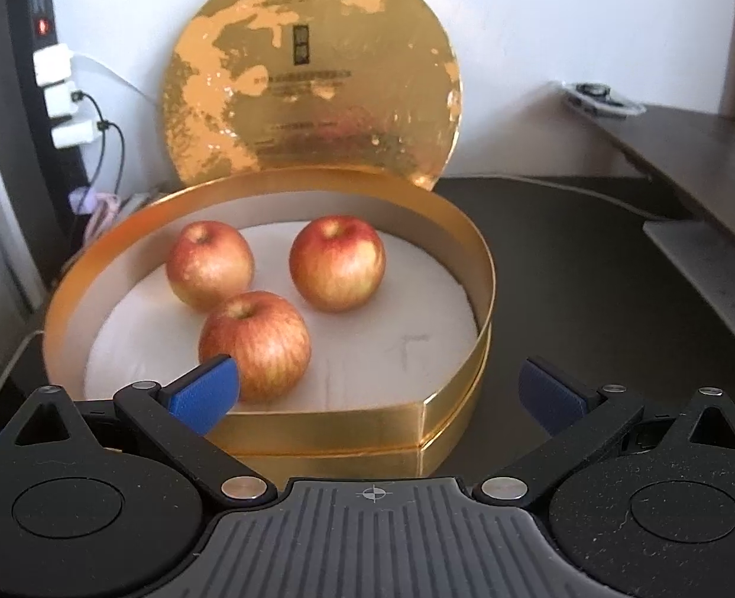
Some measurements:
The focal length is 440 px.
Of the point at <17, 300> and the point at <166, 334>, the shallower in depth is the point at <166, 334>.
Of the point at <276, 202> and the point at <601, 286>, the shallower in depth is the point at <601, 286>.
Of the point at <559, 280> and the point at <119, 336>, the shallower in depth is the point at <119, 336>.
